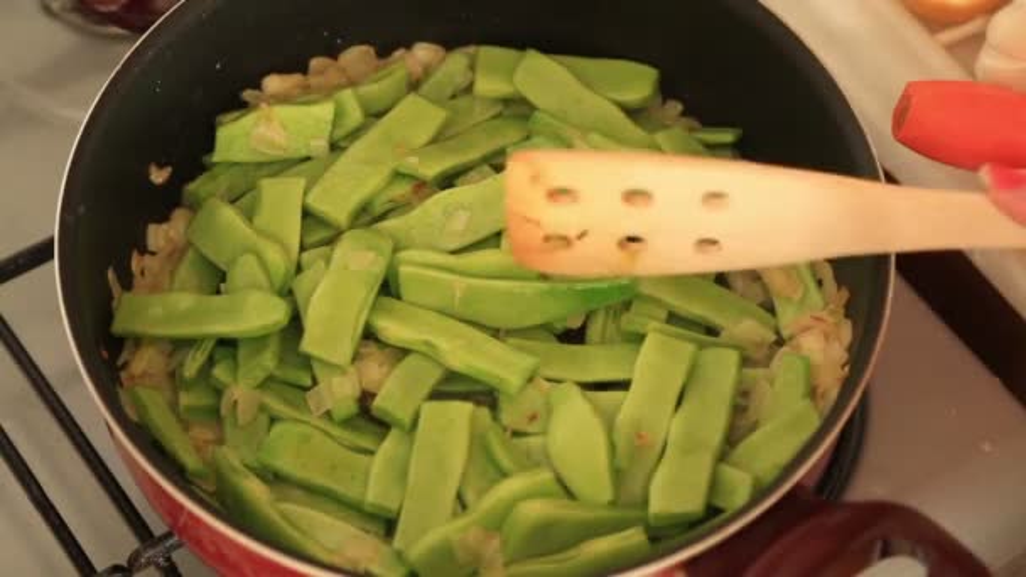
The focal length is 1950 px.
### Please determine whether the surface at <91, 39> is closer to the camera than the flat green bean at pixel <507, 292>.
no

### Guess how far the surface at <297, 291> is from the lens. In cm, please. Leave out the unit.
57.9

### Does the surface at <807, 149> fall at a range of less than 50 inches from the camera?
yes

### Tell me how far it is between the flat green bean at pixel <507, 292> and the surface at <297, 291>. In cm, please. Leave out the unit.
6.3

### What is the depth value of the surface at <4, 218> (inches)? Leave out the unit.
25.1

